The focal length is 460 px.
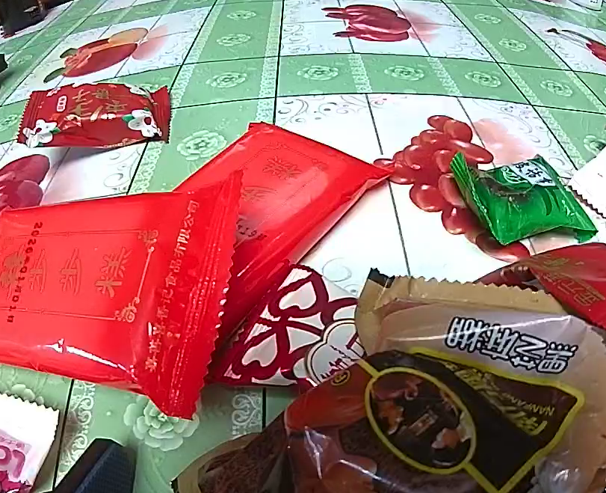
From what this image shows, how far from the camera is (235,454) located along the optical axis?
0.254 ft

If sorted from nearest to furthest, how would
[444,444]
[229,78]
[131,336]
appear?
1. [444,444]
2. [131,336]
3. [229,78]

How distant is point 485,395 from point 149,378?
0.075 metres

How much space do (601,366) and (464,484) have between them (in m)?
0.031

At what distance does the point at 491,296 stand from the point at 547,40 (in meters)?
0.330

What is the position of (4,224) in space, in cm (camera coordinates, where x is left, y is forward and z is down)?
(10.5, 13.8, -1.1)

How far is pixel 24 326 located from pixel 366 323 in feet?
0.319

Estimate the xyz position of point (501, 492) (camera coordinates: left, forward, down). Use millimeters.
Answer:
(-30, 57, 36)

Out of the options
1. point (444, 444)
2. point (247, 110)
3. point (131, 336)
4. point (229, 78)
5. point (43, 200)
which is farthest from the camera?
point (229, 78)

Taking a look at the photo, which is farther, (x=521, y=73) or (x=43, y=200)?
(x=521, y=73)

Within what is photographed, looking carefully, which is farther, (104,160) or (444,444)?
(104,160)

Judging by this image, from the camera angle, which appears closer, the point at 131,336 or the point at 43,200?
the point at 131,336

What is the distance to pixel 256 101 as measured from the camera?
228mm

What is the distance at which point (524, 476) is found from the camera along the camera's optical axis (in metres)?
0.057

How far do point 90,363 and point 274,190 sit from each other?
3.17 inches

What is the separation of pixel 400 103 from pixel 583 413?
190 mm

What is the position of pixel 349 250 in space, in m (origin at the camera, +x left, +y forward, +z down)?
(-0.015, 0.153, 0.001)

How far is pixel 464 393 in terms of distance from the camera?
0.070 meters

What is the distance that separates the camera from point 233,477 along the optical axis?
7.3 cm

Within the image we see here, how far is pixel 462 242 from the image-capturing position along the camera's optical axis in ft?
0.507

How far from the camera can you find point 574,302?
0.078 meters

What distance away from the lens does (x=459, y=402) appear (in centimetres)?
6.9

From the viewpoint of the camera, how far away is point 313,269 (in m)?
0.148
